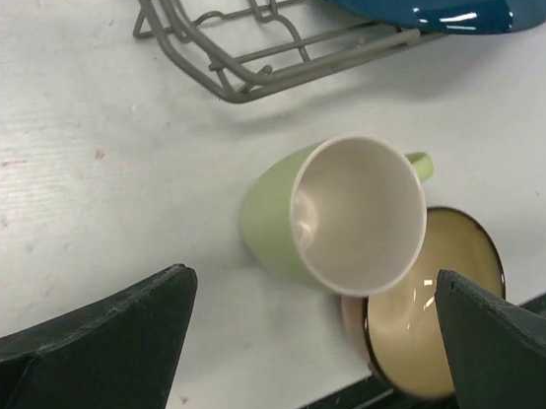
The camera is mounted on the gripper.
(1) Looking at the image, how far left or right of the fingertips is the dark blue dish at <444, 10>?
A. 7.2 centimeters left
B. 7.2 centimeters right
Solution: B
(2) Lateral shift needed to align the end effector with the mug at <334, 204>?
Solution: 0.8 centimeters right
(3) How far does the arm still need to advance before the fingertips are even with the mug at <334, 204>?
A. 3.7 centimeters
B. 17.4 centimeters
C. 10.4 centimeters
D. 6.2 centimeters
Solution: C
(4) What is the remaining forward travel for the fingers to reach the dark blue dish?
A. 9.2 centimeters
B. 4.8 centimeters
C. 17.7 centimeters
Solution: C
